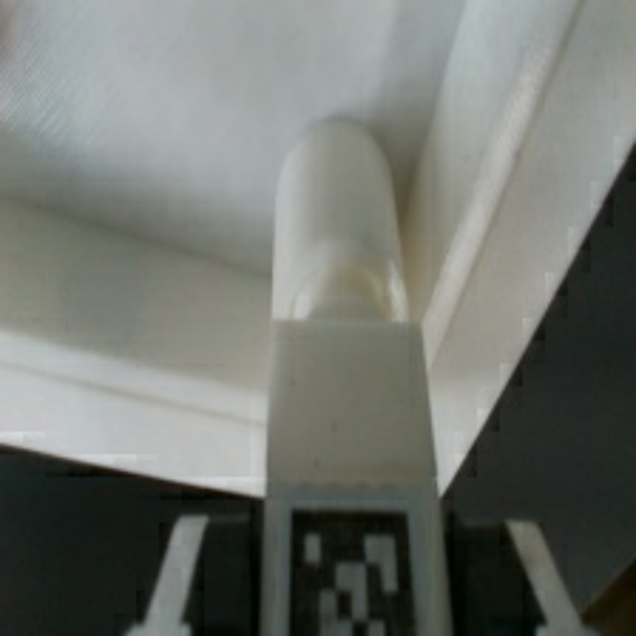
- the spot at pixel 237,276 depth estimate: 0.126 m.
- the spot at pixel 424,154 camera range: 0.114 m.
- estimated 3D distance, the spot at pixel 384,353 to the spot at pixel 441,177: 0.038 m.
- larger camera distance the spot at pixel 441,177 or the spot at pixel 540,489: The spot at pixel 540,489.
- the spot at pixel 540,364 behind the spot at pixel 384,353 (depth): 0.083 m.
